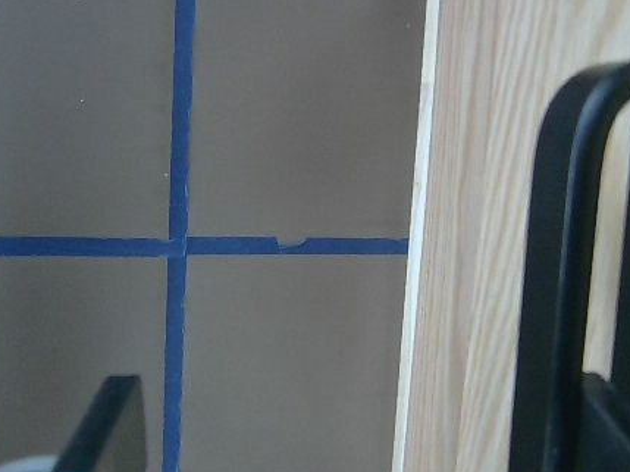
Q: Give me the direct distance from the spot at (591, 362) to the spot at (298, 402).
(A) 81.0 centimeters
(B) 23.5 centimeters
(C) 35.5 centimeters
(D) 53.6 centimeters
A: B
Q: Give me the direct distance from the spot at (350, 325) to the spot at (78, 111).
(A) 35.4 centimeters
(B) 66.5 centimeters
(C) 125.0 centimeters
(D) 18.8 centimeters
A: D
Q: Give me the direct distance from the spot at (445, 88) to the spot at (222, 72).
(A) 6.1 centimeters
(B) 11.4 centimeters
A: B
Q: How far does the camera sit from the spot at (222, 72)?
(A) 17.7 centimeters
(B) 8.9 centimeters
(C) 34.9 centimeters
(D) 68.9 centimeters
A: C
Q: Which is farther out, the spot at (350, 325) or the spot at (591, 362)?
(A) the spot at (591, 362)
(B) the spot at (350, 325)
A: B
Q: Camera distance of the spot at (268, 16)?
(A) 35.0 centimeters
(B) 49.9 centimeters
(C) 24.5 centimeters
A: A
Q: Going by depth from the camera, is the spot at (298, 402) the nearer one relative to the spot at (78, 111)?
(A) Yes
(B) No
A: B
